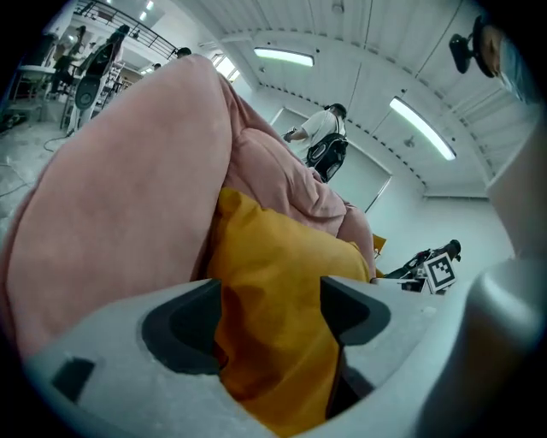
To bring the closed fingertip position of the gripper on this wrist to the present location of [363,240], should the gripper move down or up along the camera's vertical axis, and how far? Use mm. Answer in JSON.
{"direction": "down", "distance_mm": 30}

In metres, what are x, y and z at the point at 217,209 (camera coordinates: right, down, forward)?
(-0.066, -0.007, 0.146)

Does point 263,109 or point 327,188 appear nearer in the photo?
point 327,188

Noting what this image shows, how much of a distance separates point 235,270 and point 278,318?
0.059 meters

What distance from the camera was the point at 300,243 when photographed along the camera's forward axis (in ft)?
0.463

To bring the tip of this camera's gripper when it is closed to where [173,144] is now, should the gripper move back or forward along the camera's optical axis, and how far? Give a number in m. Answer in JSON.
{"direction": "back", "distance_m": 0.030}

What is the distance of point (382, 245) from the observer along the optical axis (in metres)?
2.537

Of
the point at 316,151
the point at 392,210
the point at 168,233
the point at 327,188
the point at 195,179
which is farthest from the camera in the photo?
the point at 392,210

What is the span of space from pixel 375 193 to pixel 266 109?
12.758 feet

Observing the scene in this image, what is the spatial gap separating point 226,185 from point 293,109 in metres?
4.073

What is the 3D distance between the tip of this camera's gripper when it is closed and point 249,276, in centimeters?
2.9

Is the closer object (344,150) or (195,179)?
(195,179)

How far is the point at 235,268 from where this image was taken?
115mm

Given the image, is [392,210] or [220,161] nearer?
[220,161]

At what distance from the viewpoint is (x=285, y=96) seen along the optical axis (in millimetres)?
2927

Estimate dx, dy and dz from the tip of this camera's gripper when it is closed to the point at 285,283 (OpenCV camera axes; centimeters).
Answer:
(0.4, 1.2, 0.5)

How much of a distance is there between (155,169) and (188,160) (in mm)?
30

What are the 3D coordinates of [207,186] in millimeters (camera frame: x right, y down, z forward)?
(-66, -29, 119)

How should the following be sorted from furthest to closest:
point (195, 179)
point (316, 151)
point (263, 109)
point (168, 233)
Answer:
1. point (263, 109)
2. point (316, 151)
3. point (195, 179)
4. point (168, 233)

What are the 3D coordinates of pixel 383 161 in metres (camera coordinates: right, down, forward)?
(2.768, -1.361, 2.510)

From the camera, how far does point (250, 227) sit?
5.35 inches

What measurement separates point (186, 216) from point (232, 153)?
0.376 ft

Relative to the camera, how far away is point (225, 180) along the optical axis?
0.170 m

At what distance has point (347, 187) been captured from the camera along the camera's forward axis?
9.935ft

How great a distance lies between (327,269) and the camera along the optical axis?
13.8cm

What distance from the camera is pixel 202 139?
0.104m

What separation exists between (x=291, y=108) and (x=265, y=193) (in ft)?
13.475
